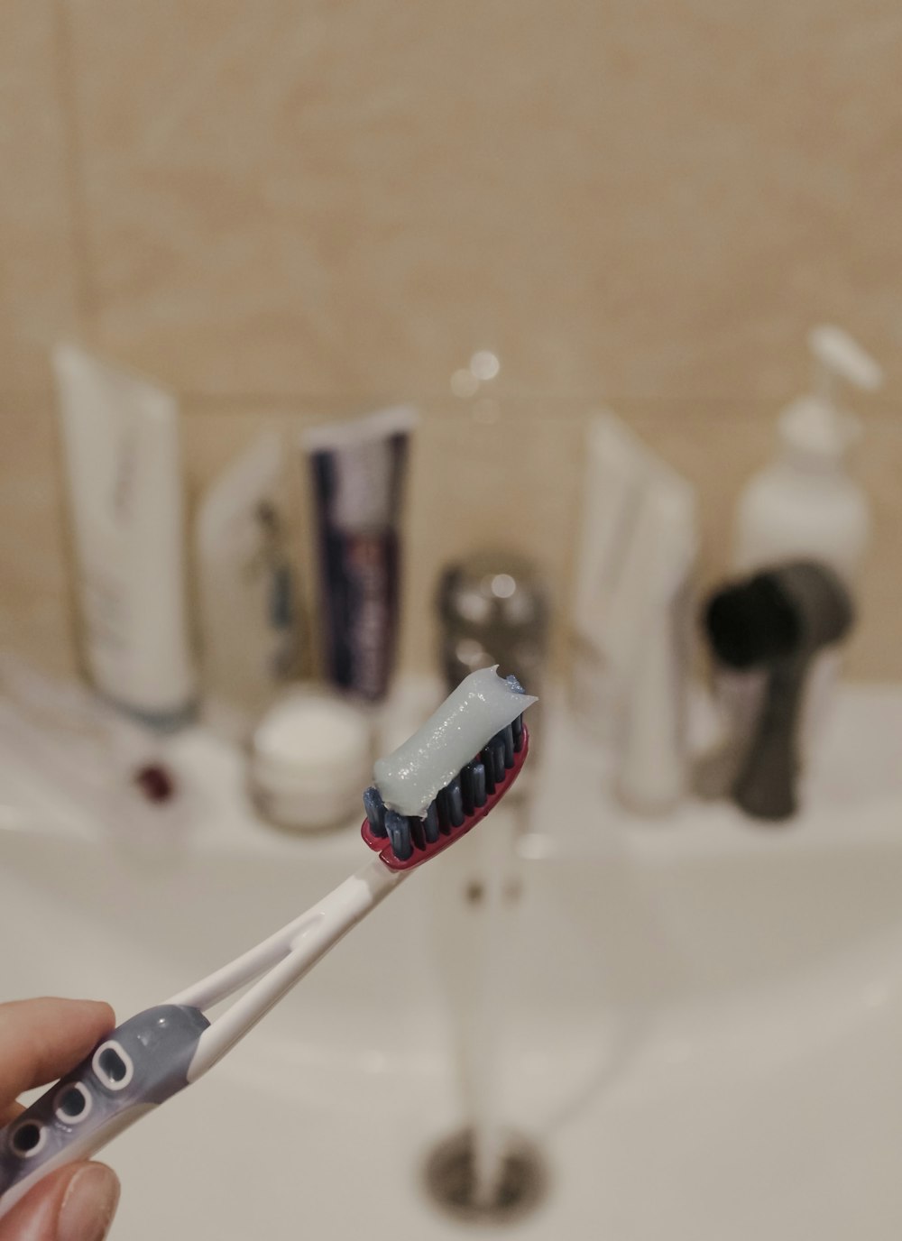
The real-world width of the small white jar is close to 2.2 inches.
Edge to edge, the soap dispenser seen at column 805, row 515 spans 2.2 inches.
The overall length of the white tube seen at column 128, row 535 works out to 6.5 inches.
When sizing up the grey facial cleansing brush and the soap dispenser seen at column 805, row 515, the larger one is the soap dispenser.
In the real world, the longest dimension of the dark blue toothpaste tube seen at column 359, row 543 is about 5.0 inches.
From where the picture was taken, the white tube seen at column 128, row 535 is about 34.0 inches away.
